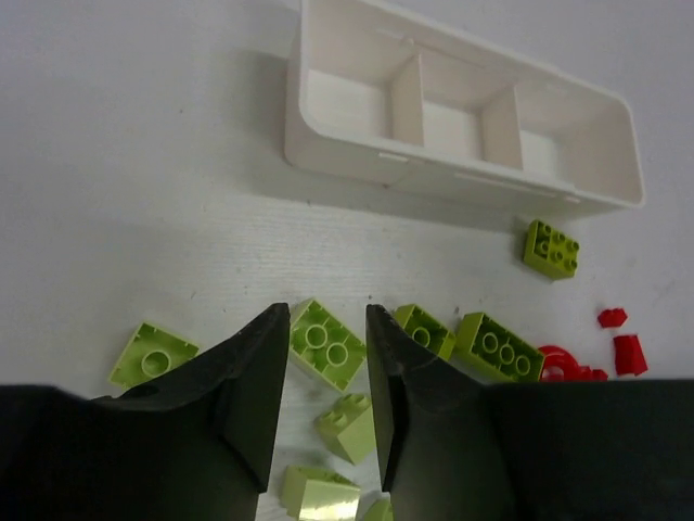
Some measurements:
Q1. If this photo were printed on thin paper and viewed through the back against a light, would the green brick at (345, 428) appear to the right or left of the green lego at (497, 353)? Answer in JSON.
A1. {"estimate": "right"}

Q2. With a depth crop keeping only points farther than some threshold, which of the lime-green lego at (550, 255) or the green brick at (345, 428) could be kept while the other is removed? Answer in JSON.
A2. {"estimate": "the lime-green lego"}

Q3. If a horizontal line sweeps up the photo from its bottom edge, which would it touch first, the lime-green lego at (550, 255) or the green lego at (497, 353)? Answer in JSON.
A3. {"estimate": "the green lego"}

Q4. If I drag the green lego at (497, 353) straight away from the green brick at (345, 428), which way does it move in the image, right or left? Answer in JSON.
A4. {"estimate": "right"}

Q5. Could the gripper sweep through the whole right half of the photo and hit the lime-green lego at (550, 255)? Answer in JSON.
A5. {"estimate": "yes"}

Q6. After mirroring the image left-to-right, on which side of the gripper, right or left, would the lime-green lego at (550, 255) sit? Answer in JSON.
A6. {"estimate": "left"}

